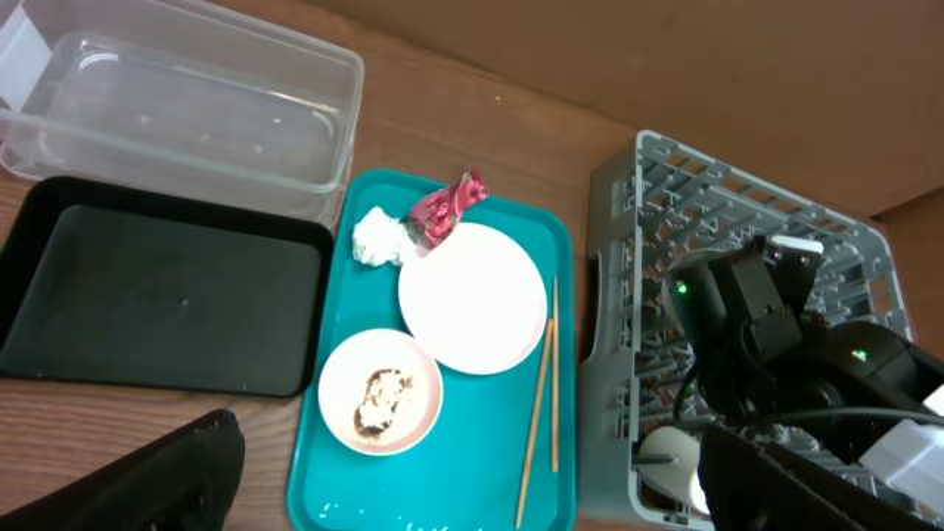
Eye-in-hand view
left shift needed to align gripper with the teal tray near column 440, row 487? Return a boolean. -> True
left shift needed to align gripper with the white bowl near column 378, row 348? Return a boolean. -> True
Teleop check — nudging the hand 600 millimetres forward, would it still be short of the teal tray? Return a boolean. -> False
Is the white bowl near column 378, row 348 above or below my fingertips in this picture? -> Above
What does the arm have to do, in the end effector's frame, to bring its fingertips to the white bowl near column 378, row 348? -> Left 98 millimetres, down 219 millimetres, forward 333 millimetres
